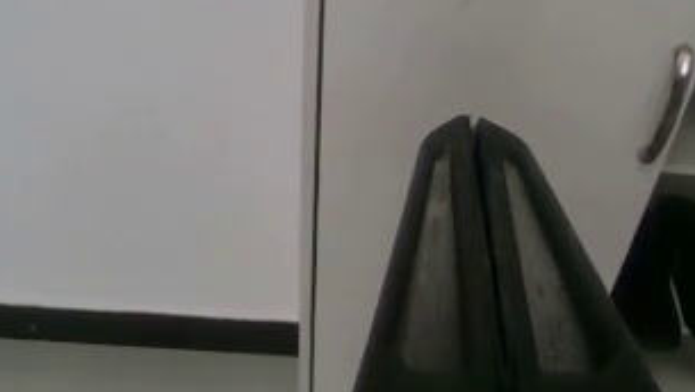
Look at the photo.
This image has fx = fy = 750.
How far off is the surface at <167, 210> from the surface at <119, 299>?
Answer:
Close to 0.174 m.
How far is the surface at <165, 142> from where the picture was taken?
Answer:
Somewhere near 0.796 m.
distance camera the surface at <270, 231>
Answer:
0.873 m or so.
Checking: how far is the surface at <74, 311> from my camera right now?
Answer:
Close to 0.971 m.
does the camera sit more than 0.47 m from the surface at <119, 299>
(Y/N)
Answer:
Y.
Depth of the surface at <101, 229> from the viewer?
Answer:
The depth is 0.885 m.
Under 0.41 m from the camera, the surface at <167, 210>? (Y/N)
Answer:
N.
Compute the depth of the surface at <358, 299> in camera coordinates.
Answer:
Somewhere near 0.556 m.
